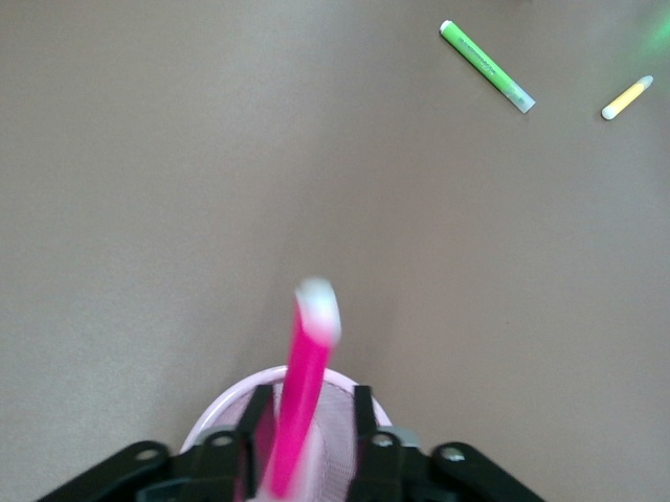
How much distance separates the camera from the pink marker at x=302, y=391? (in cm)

16.0 centimetres

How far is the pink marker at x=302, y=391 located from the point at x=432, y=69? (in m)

0.347 metres

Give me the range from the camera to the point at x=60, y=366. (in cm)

21.9 centimetres

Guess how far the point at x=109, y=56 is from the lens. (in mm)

288 millimetres

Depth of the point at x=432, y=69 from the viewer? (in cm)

39.2 centimetres

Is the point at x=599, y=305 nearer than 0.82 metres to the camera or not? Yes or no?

yes

